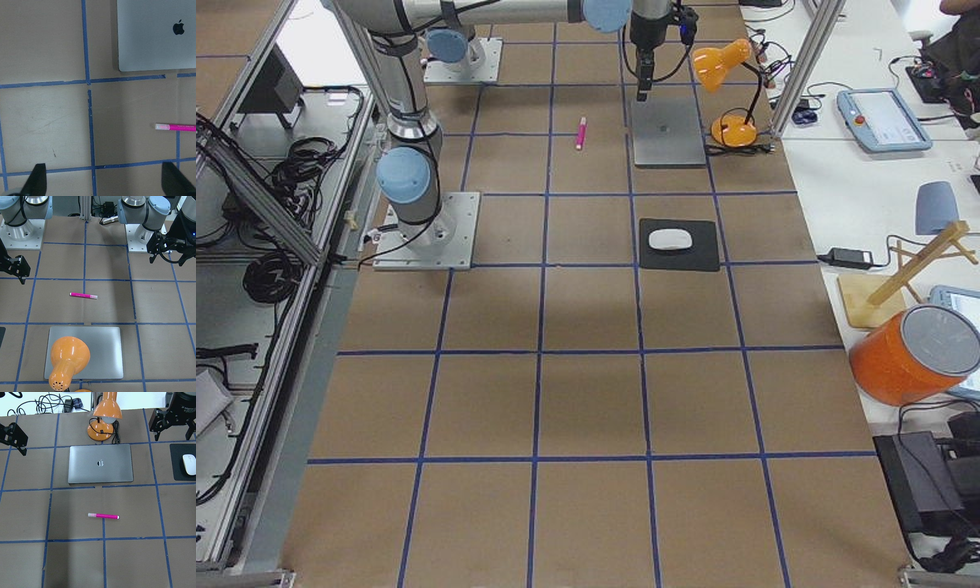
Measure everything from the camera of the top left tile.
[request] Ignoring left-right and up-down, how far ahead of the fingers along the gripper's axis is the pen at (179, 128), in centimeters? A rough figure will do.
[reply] 35
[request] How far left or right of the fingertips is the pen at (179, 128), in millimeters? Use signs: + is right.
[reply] 236
